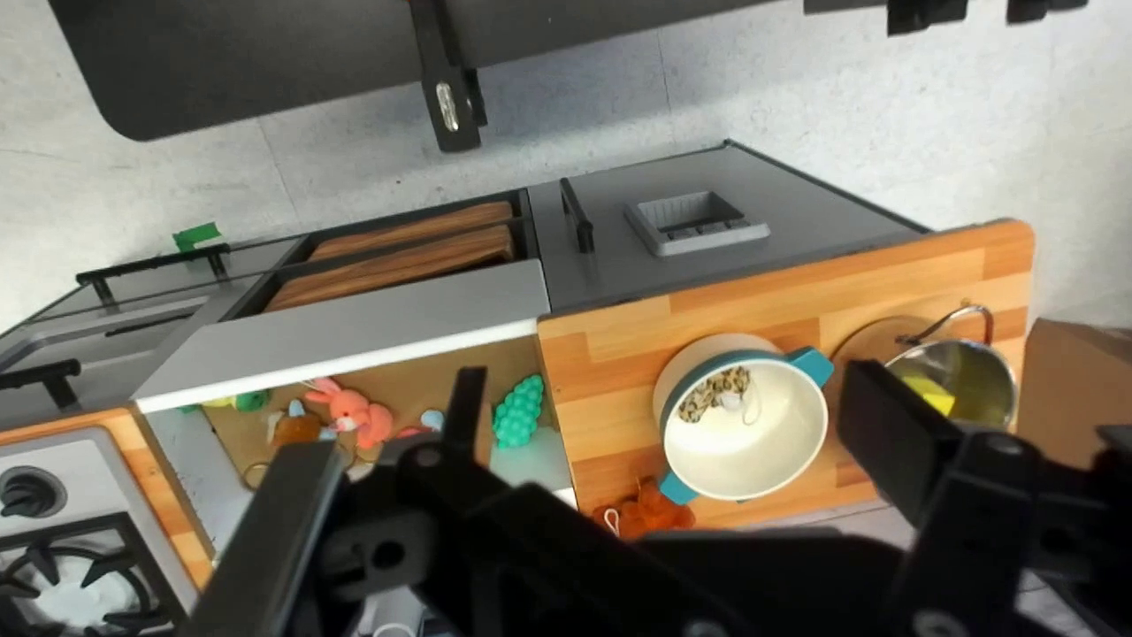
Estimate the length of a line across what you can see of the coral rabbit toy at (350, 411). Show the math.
True size ~ 3.9 cm
Opposite edges: (337, 431), (361, 395)
Apparent size = sqrt((361 - 337)**2 + (431 - 395)**2) = 43 px
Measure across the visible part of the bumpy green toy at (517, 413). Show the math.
True size ~ 6.4 cm
Opposite edges: (513, 446), (521, 381)
Apparent size = sqrt((521 - 513)**2 + (446 - 381)**2) = 65 px
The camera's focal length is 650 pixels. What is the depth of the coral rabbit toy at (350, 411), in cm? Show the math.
Distance from the camera = focal length * true size / apparent size = 650 * 3.9 / 43 = 59.0 cm
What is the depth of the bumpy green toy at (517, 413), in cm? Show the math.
Distance from the camera = focal length * true size / apparent size = 650 * 6.4 / 65 = 64.0 cm
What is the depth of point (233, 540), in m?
0.09
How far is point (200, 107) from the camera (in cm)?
33.1
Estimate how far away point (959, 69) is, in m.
0.96
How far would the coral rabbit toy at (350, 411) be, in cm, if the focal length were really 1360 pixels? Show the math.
Distance from the camera = focal length * true size / apparent size = 1360 * 3.9 / 43 = 123.3 cm
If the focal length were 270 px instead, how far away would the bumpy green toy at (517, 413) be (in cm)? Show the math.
Distance from the camera = focal length * true size / apparent size = 270 * 6.4 / 65 = 26.6 cm
